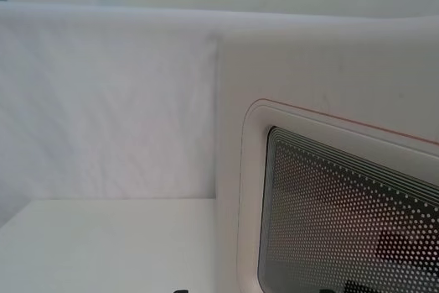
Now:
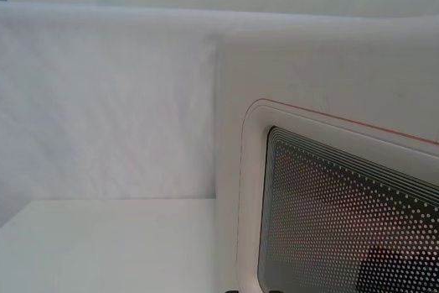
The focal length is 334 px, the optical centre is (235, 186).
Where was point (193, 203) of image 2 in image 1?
[194, 203]
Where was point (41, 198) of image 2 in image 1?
[41, 198]
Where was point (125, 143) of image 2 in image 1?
[125, 143]
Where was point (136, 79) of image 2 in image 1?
[136, 79]
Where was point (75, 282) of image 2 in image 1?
[75, 283]
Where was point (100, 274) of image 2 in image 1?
[100, 275]
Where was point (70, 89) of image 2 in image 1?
[70, 89]
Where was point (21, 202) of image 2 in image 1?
[21, 202]
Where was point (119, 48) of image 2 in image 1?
[119, 47]
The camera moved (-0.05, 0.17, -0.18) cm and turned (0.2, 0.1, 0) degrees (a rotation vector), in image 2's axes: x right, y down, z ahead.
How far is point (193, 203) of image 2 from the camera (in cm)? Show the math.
Same point in image 1: (194, 203)
Lens distortion: small
With the camera's turn undone = (194, 203) rotated by (-0.2, -0.1, 0) degrees = (193, 204)
Shift in y = 204 − 203 = 1 px, too small to triangulate
Depth ≈ 56.8 cm
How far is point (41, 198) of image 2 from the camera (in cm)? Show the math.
Same point in image 1: (41, 198)
Lens distortion: small
With the camera's turn undone = (41, 198) rotated by (-0.2, -0.1, 0) degrees = (40, 199)
Shift in x = 40 − 41 = -1 px, too small to triangulate
Depth ≈ 55.1 cm
